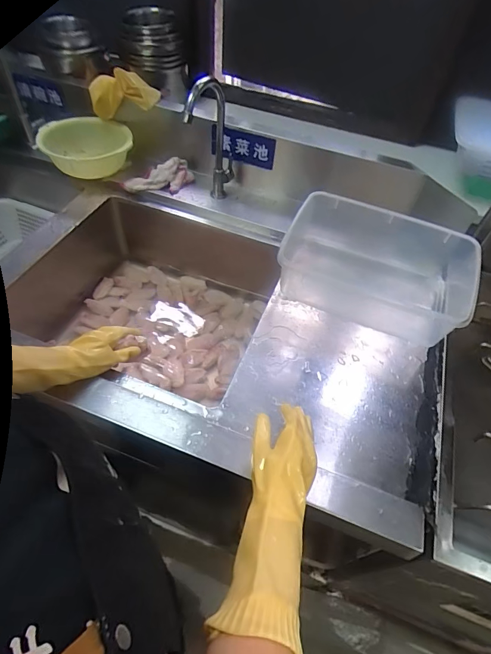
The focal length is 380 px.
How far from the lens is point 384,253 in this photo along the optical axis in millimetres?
866

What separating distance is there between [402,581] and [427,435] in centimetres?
29.2

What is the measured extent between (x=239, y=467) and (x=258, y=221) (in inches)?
24.27

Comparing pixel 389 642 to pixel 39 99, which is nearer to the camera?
pixel 389 642

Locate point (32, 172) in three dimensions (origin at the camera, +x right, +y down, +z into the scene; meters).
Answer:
(-0.590, -0.429, 1.051)

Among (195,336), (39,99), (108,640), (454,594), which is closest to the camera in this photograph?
(108,640)

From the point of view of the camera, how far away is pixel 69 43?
3.755 ft

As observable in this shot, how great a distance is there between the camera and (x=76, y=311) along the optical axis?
1026 millimetres

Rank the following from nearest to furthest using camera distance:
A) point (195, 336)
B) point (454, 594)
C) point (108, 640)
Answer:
point (108, 640), point (454, 594), point (195, 336)

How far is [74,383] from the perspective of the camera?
0.603m

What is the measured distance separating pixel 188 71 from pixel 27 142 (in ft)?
1.672

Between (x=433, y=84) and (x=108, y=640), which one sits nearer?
(x=108, y=640)

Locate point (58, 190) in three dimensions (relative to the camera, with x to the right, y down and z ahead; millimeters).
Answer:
(-528, -384, 1069)

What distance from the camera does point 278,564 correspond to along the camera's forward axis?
1.221 ft

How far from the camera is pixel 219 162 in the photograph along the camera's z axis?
1009 millimetres

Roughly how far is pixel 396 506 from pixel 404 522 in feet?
0.070

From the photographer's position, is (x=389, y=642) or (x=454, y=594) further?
(x=389, y=642)

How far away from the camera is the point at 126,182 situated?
1005mm

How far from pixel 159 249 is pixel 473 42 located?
3.109 feet

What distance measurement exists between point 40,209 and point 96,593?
1169 mm

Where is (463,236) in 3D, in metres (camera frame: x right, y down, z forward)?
(0.445, -0.185, 0.773)

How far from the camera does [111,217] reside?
3.567 ft

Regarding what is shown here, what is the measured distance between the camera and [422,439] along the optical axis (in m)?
0.630
